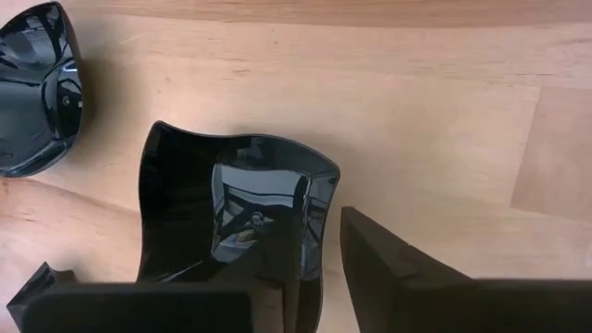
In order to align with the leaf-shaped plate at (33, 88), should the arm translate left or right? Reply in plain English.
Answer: Compared with the jaws, the leaf-shaped plate at (33, 88) is off to the left.
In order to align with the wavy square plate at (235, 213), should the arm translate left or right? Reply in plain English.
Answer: Compared with the jaws, the wavy square plate at (235, 213) is off to the left.
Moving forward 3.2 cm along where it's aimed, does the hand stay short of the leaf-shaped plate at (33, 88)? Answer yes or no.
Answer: Yes
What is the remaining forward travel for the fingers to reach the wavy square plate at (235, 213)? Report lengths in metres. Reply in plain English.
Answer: In the pointing direction, the distance still to close between the jaws and the wavy square plate at (235, 213) is 0.015 m.
